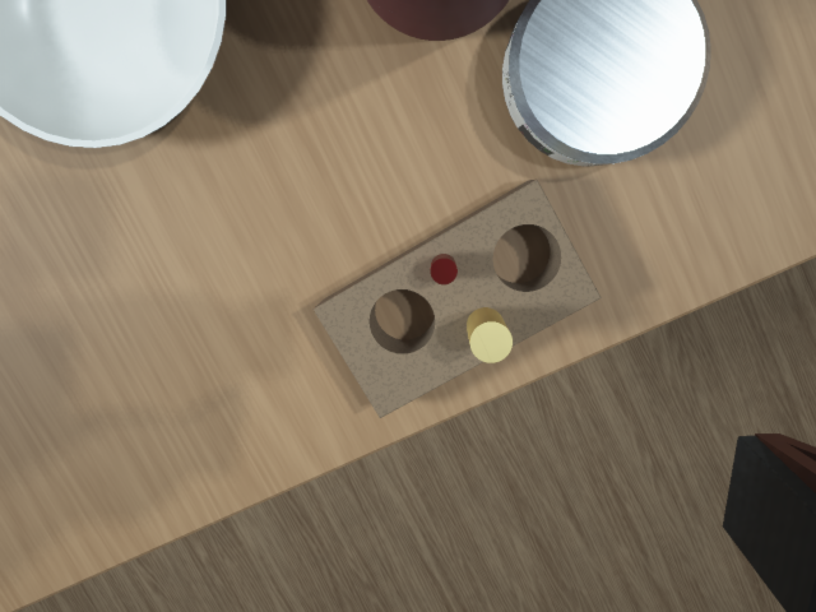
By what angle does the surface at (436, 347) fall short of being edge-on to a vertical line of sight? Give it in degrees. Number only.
89
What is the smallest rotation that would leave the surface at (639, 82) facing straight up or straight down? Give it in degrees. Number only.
0
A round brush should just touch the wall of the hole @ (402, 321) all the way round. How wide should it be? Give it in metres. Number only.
0.031
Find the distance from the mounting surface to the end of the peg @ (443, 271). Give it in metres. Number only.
0.019
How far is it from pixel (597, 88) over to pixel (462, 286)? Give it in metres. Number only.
0.102
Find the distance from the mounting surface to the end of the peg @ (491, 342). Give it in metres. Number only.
0.033
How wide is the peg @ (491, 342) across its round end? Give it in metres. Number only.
0.018
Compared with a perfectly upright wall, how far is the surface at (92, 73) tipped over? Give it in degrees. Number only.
90
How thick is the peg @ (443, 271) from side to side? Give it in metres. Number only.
0.012
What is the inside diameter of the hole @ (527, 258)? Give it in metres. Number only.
0.031
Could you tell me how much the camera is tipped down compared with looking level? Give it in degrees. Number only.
79
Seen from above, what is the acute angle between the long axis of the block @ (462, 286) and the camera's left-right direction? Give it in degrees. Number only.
30
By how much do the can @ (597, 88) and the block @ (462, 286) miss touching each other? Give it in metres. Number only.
0.014
